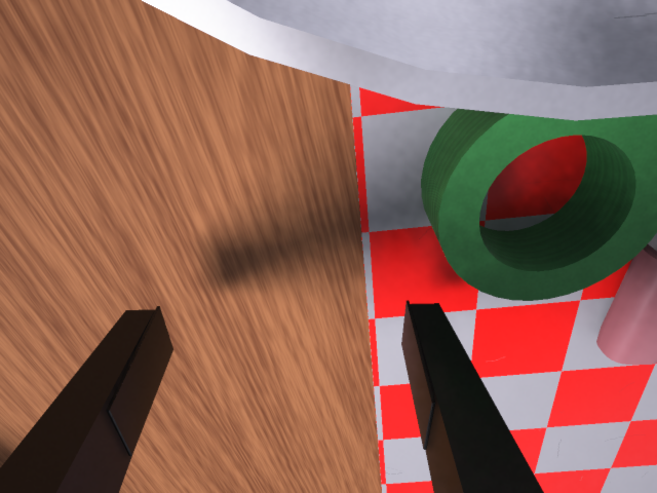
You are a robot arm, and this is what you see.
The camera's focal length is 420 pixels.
Let me check the distance from the plug at 633,313 to pixel 216,206. Use m. Return JSON.
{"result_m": 0.118}
How long would a straight line from pixel 133,154 to pixel 325,448 be (m)? Return JSON.
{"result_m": 0.130}
Which one is more distant from the lens: pixel 642,274 or pixel 325,448? Return JSON.
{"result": "pixel 325,448"}
Give me the depth of the plug at 633,313. Use m. Return JSON.
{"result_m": 0.116}
